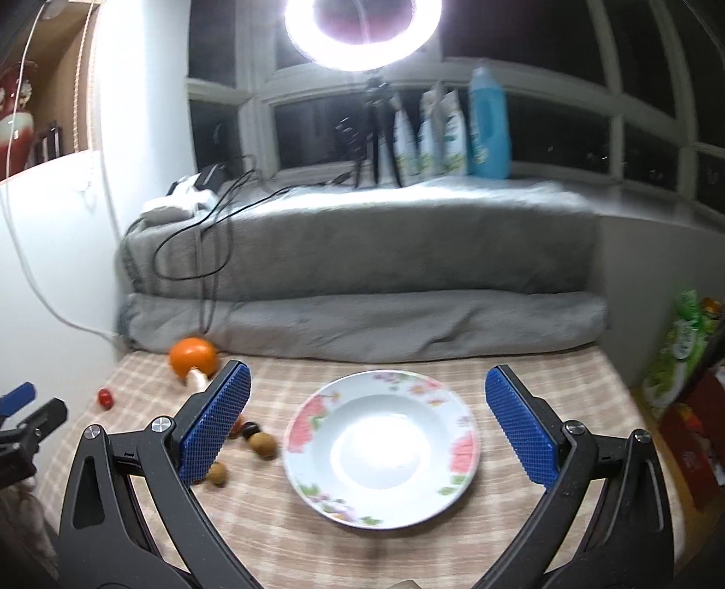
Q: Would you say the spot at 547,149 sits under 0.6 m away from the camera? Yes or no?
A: No.
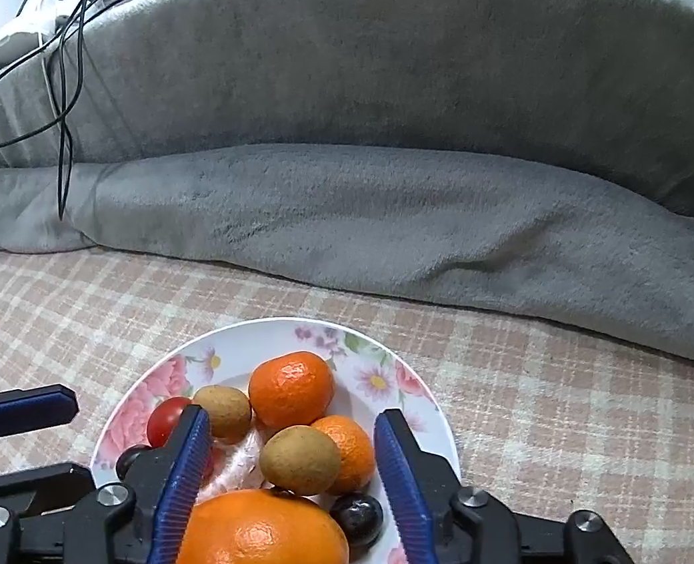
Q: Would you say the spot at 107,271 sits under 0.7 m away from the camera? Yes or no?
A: Yes.
